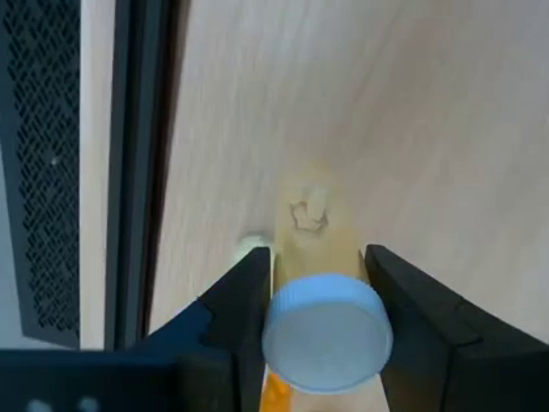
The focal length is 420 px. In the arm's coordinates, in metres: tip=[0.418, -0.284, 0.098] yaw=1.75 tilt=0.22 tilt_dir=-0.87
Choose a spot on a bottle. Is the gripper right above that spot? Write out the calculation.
Bottle: pixel (326, 335)
Spot straight below the gripper: (313, 263)
Error right in the image ~ 0.005 m
Error up in the image ~ 0.007 m, ignoring height (the point only appears below the landing spot because of the viewpoint)
Image right, in the arm's axes = (cos(yaw), sin(yaw)) = (cos(1.75), sin(1.75)) = (-0.178, 0.984)
Image up, in the arm's axes = (-sin(yaw), cos(yaw)) = (-0.984, -0.178)
Move = error right * image right + error up * image up = 0.005 * (-0.178, 0.984) + 0.007 * (-0.984, -0.178) = (-0.008, 0.004) m
Goal = tip + move = (0.418, -0.284) + (-0.008, 0.004) = (0.410, -0.280) m
Distance to move = sqrt((-0.008)**2 + 0.004**2) = 0.009 m
Lined up (within 0.02 m)? 0.009 < 0.02, so yes
